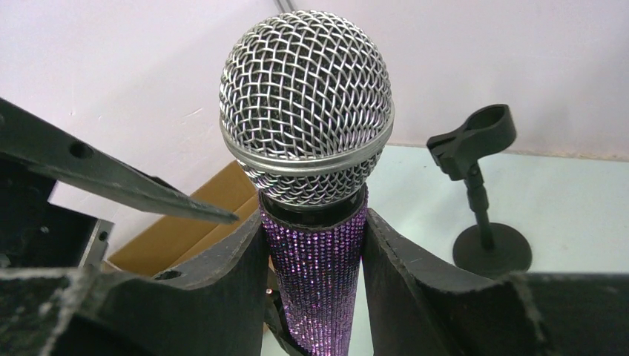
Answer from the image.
Between the spot at pixel 380,64 and the spot at pixel 35,117, the lens is nearest to the spot at pixel 380,64.
Seen from the camera, the spot at pixel 420,33 lies at a depth of six hundred eleven millimetres.
The spot at pixel 466,170 has a depth from the camera of three hundred seventy-eight millimetres.
